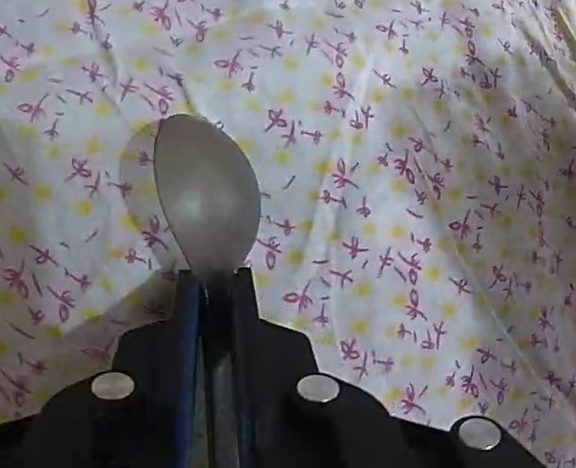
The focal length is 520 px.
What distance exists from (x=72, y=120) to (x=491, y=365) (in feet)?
0.41

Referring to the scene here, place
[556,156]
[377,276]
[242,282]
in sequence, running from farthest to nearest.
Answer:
[556,156], [377,276], [242,282]

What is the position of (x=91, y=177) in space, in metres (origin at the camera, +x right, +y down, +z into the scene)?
(-0.044, -0.012, 0.112)

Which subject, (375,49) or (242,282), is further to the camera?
(375,49)

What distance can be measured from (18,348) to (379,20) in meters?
0.13

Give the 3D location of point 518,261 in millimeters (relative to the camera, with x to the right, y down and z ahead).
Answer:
(67, 10, 141)

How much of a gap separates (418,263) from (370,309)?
0.02m

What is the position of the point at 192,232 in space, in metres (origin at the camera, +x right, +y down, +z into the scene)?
(-0.020, 0.000, 0.112)

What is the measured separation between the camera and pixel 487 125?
147 mm

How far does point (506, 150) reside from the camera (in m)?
0.15

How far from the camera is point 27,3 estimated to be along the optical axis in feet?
0.37

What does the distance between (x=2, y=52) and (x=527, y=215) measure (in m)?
0.15

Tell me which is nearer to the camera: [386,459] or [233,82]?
[386,459]

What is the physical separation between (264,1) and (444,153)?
65mm

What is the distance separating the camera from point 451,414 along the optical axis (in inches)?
5.04

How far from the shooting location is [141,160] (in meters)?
0.12

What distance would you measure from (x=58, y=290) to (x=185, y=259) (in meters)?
0.03

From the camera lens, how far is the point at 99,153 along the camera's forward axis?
113mm

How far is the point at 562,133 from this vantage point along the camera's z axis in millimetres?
156

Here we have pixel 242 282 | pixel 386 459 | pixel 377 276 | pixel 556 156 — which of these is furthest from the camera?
pixel 556 156

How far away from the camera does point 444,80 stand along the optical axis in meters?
0.15

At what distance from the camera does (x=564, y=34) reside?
0.551 feet

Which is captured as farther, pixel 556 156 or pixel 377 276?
pixel 556 156
